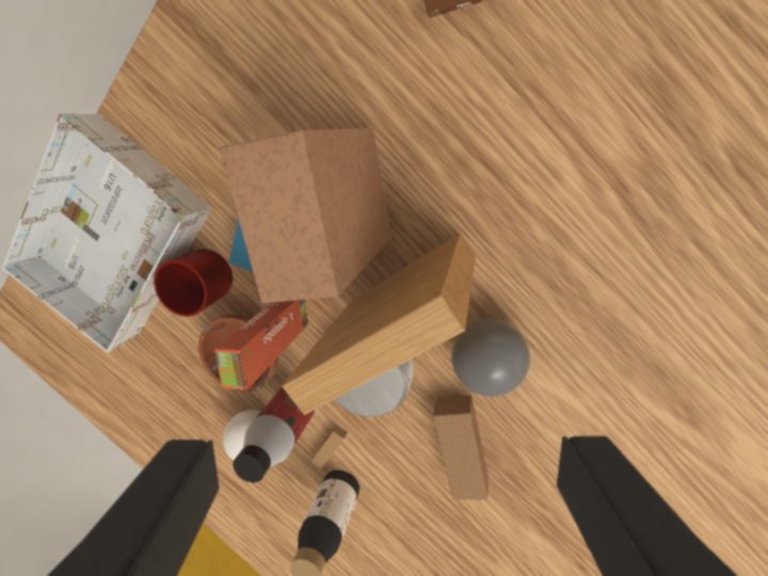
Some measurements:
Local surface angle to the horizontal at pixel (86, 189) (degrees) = 0
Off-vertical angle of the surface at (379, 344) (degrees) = 90
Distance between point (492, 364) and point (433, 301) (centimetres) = 13.3
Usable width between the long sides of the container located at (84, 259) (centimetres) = 13.5
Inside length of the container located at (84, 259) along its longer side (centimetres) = 18.8
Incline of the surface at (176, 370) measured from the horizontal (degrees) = 0
